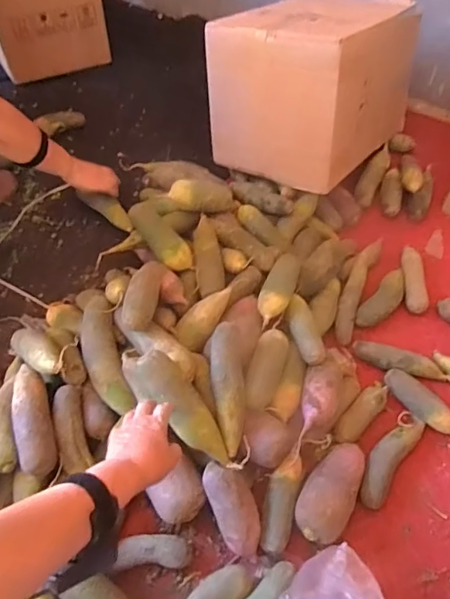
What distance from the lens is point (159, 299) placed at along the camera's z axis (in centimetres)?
83.6

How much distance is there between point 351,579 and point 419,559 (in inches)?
5.91

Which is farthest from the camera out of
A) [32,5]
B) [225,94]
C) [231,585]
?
[32,5]

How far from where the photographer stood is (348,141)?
1.013 m

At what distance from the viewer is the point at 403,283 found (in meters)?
1.000

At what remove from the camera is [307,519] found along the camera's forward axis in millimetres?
722

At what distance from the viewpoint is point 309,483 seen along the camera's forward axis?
0.757 m

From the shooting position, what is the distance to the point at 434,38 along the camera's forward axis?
130.4 centimetres

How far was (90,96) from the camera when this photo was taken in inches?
59.18

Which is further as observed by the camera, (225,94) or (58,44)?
(58,44)

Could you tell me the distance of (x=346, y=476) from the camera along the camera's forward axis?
0.762 meters

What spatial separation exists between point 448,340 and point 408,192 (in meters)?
0.379

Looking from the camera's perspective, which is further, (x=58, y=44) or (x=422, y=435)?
(x=58, y=44)

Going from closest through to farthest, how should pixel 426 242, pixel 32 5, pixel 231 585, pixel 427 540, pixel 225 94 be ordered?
pixel 231 585 < pixel 427 540 < pixel 225 94 < pixel 426 242 < pixel 32 5

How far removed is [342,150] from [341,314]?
358mm

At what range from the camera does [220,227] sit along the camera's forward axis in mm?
993

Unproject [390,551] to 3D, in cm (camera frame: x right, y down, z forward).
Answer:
(26.2, 39.5, 75.4)

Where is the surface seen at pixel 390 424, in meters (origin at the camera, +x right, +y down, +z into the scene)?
(0.303, 0.228, 0.868)

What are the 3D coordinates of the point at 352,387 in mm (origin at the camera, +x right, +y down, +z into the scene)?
(236, 161, 871)

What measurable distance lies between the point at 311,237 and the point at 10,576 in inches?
34.48

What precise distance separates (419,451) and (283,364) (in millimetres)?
287

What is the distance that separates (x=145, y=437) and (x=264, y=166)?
0.724 meters

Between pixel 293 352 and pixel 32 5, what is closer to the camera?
pixel 293 352
